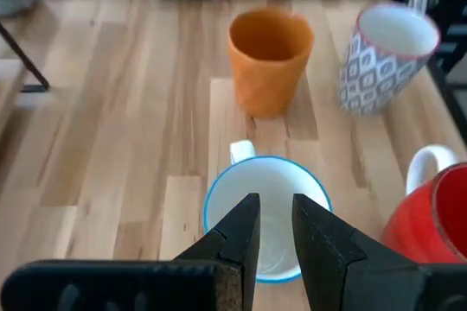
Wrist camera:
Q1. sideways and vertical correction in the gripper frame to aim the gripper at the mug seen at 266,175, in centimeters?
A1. 0.1 left and 2.8 down

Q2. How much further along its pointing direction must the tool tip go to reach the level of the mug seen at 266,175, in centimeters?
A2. 9.4

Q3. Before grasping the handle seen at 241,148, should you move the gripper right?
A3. no

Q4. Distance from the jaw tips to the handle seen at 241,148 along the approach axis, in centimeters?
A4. 11.6

